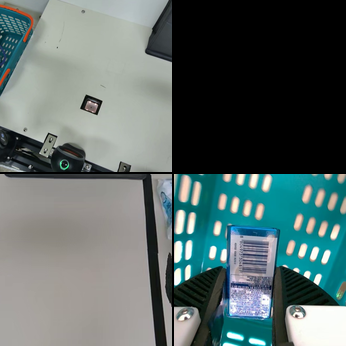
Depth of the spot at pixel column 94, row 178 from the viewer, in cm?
52.6 centimeters
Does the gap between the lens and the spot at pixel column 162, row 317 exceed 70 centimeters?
no
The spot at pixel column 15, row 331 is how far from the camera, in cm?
42.0 centimeters
